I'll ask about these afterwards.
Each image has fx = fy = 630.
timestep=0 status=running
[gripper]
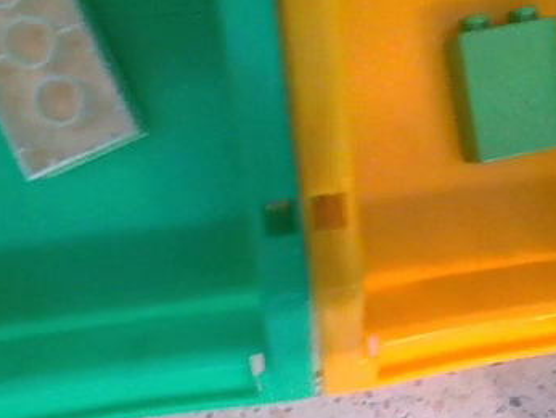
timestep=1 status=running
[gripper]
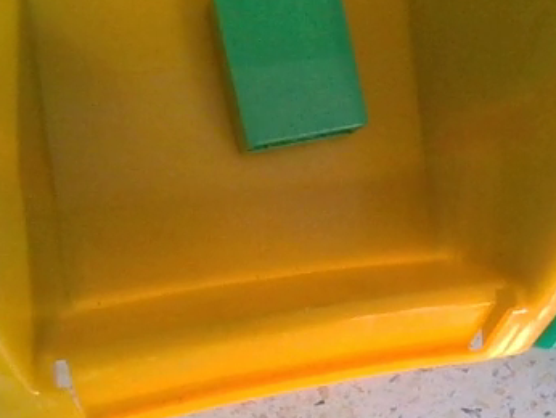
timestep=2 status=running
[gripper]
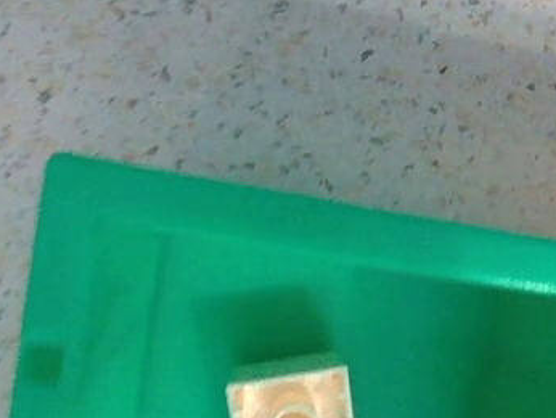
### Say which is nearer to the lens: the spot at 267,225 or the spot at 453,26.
Going with the spot at 267,225.

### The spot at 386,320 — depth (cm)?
About 18.4 centimeters from the camera.

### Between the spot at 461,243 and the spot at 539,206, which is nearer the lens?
The spot at 461,243 is in front.

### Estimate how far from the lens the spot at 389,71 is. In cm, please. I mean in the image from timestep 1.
Maybe 17.6 centimeters.

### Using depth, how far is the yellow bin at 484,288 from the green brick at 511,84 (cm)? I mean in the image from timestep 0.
Looks like 6.1 centimeters.

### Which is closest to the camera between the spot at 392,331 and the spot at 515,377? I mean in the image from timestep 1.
The spot at 392,331 is nearer.

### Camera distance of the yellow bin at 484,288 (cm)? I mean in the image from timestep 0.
Approximately 17.3 centimeters.

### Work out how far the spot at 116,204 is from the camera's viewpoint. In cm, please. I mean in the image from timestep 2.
Looks like 10.8 centimeters.

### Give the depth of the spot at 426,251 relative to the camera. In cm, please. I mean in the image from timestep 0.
Depth: 19.8 centimeters.

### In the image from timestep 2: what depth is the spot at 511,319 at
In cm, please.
I'd say 17.2 centimeters.

